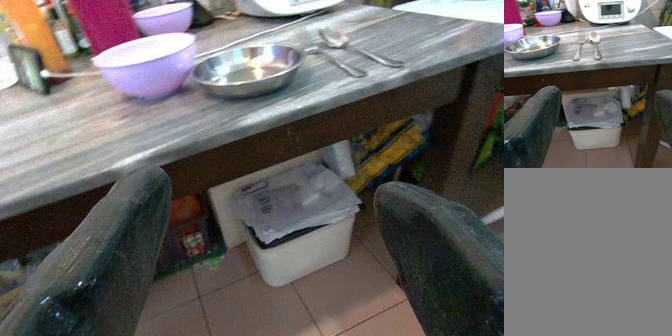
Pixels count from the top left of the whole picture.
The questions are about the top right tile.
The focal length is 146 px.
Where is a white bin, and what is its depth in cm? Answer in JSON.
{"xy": [594, 135], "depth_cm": 88.2}
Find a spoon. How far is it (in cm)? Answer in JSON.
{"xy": [595, 43], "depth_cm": 46.5}
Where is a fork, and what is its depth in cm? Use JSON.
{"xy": [577, 55], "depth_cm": 40.1}
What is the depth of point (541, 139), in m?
0.07
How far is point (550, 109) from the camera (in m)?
0.08
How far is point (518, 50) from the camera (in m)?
0.44
